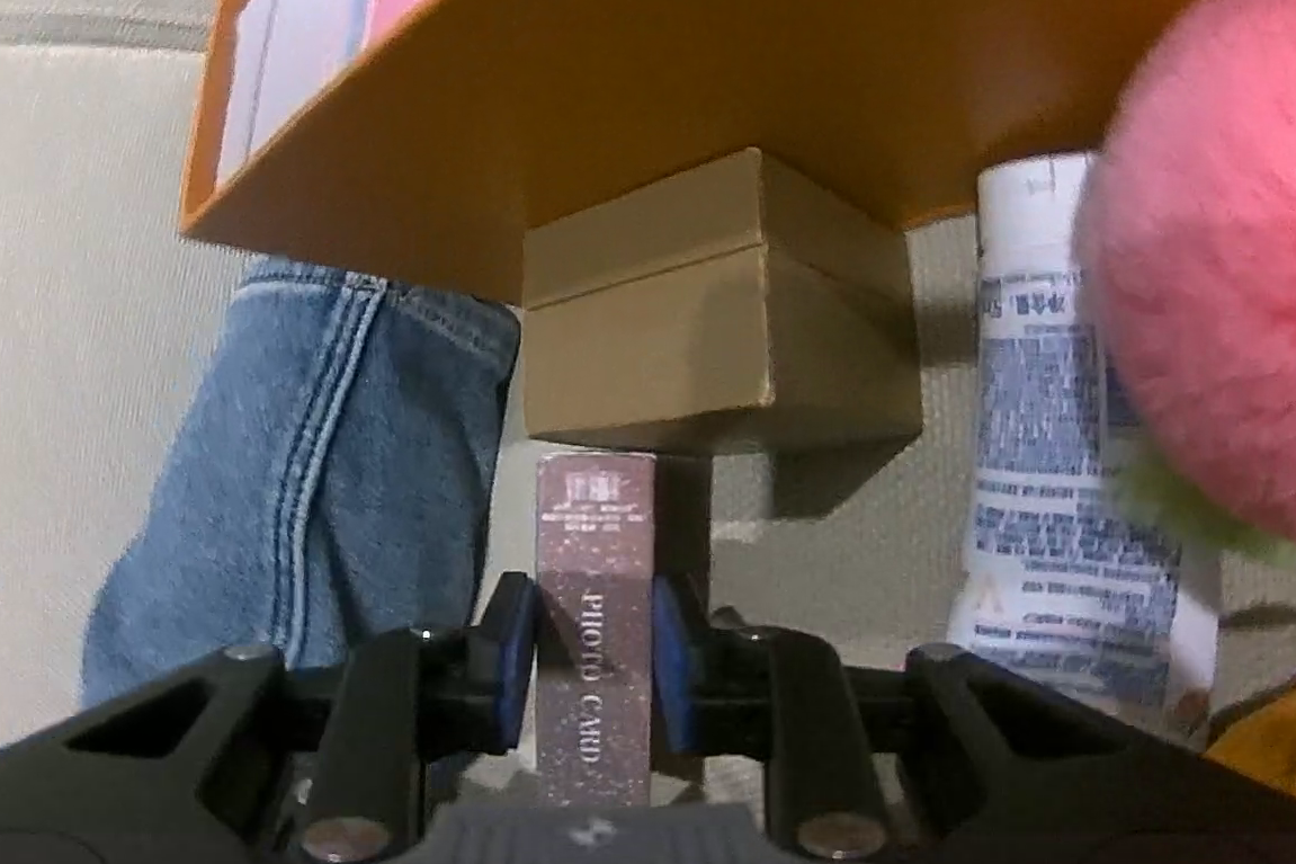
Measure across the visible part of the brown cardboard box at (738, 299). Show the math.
True size ≈ 8.0 cm
Edges: (526, 302), (910, 297)
Size in pixels = √((910 - 526)² + (302 - 297)²) = 384 px
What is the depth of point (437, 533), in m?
0.256
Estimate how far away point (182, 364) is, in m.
0.329
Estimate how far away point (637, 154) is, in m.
0.142
